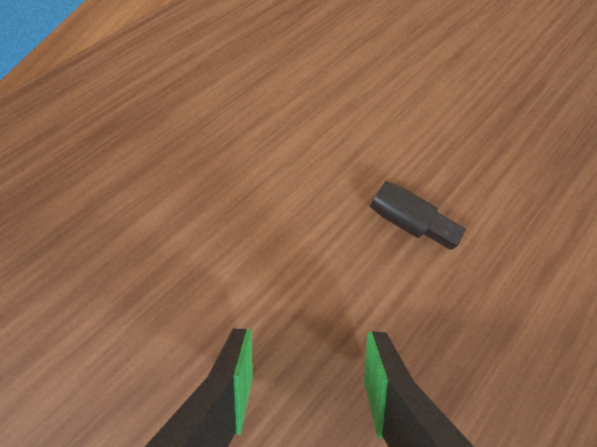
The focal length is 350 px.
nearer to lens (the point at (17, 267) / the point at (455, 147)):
point at (17, 267)
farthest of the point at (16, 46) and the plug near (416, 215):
point at (16, 46)
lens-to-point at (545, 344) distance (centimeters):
12.3
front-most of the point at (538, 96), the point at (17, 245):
point at (17, 245)
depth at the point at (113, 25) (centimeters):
15.9
